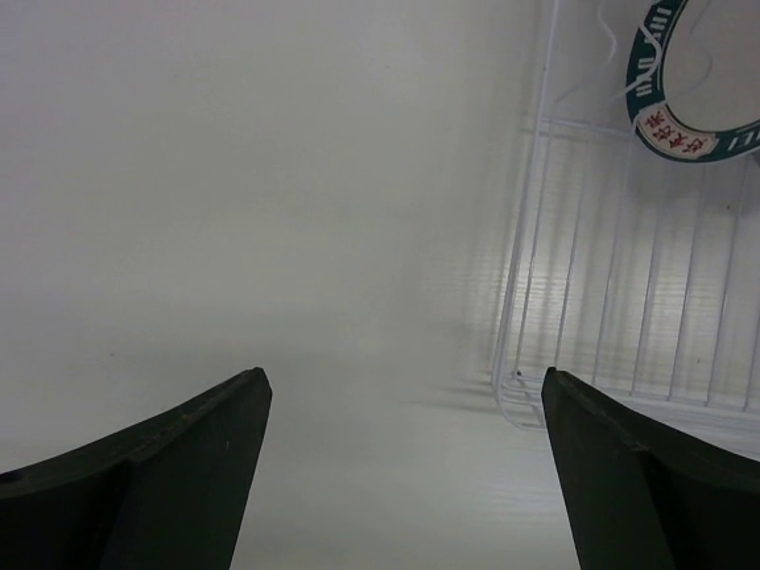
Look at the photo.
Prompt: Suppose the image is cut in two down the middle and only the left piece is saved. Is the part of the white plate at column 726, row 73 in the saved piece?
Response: no

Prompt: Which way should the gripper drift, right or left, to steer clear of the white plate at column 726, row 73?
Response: left

